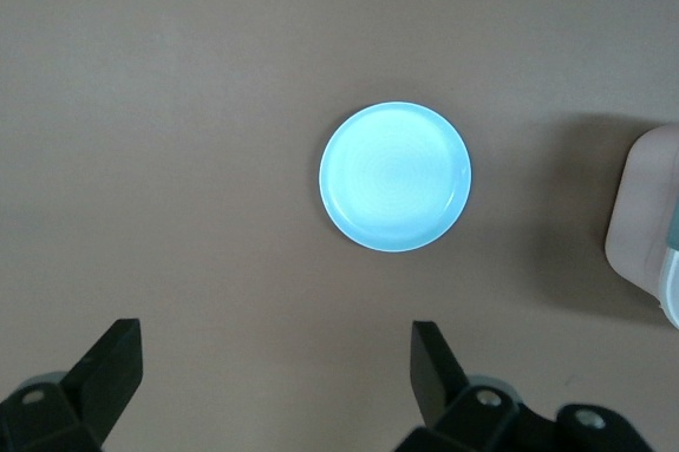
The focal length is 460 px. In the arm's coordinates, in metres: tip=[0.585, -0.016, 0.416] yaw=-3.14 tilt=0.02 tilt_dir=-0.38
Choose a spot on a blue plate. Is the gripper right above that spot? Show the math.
Blue plate: at (393, 168)
Going straight down, the gripper lands at: (302, 195)
Gap right in the image: about 0.114 m
Gap up in the image: about 0.034 m
Image right, in the arm's axes = (cos(yaw), sin(yaw)) = (cos(-3.14), sin(-3.14)) = (-1.000, -0.002)
Image up, in the arm's axes = (-sin(yaw), cos(yaw)) = (0.002, -1.000)
Move = gap right * image right + gap up * image up = 0.114 * (-1.000, -0.002) + 0.034 * (0.002, -1.000) = (-0.114, -0.034) m
New position = tip + move = (0.585, -0.016) + (-0.114, -0.034) = (0.471, -0.050) m
Distance to move = sqrt((-0.114)^2 + (-0.034)^2) = 0.119 m
Lined up (within 0.02 m)? 0.119 >= 0.02, so no
